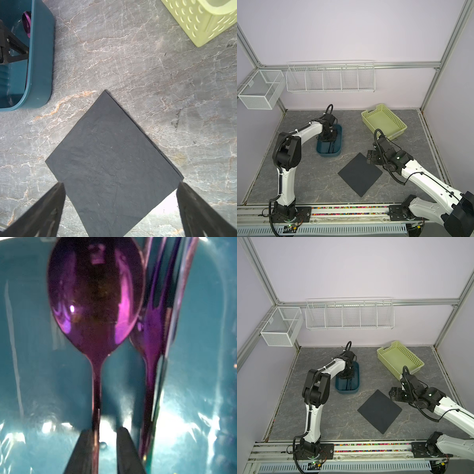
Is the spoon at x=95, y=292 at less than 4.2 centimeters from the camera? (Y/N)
N
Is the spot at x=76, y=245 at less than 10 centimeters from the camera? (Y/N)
Y
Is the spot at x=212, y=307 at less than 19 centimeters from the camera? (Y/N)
Y
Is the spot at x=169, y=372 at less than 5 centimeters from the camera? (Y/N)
N
